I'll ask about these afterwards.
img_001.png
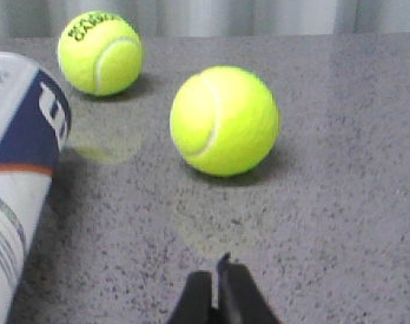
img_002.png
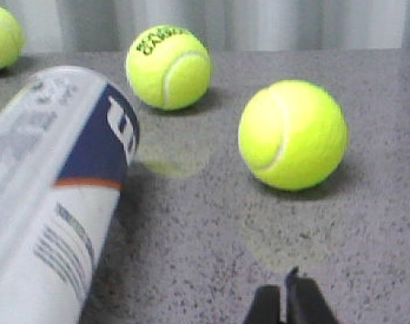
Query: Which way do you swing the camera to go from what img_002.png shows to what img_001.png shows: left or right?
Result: right
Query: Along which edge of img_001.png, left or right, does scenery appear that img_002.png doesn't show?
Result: right
